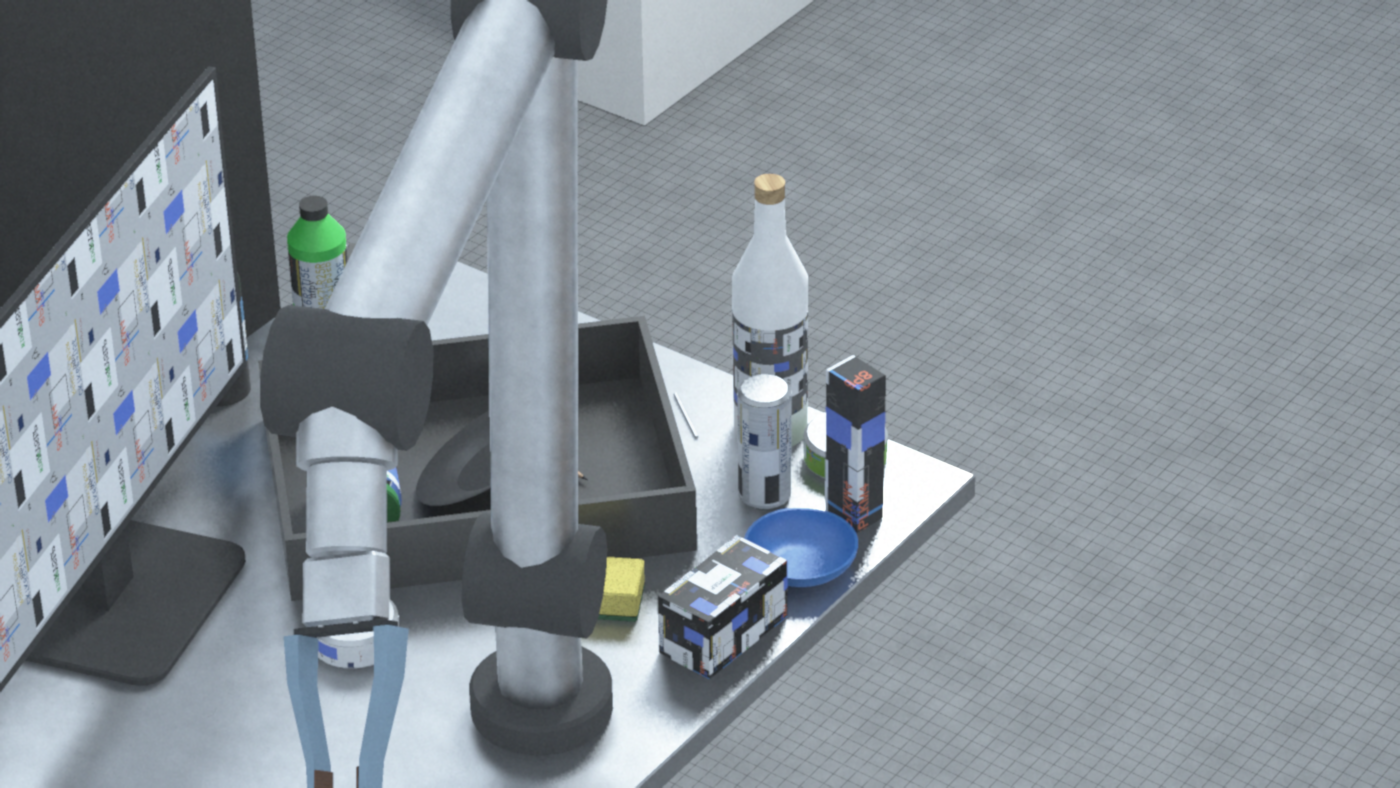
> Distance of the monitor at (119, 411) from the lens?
3.58 m.
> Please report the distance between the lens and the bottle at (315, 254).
4.01 m.
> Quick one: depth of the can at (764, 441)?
3.74 m.
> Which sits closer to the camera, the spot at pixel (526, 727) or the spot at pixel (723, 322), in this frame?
The spot at pixel (526, 727).
